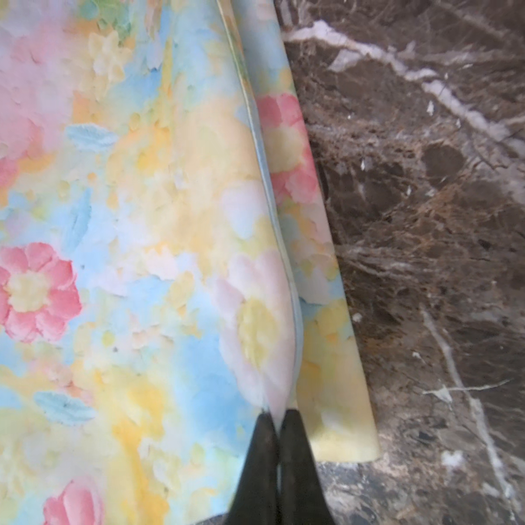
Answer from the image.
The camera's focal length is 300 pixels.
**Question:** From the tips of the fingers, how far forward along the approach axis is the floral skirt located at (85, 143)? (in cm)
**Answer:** Approximately 8.2 centimetres

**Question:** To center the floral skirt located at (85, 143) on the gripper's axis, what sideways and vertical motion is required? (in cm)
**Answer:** Left by 8.7 centimetres and up by 7.2 centimetres

